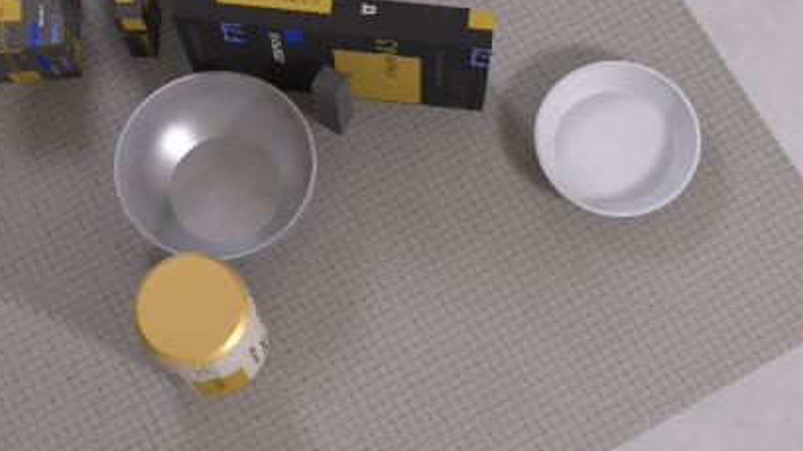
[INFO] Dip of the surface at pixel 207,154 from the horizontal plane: 0 degrees
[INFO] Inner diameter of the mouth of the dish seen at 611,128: 12 cm
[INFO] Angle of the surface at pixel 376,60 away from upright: 0 degrees
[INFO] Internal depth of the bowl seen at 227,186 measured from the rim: 5 cm
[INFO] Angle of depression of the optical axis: 72 degrees
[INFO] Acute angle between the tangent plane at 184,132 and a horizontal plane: 43 degrees
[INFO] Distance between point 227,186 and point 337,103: 11 cm
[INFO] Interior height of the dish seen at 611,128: 2 cm
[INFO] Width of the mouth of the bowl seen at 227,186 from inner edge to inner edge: 14 cm
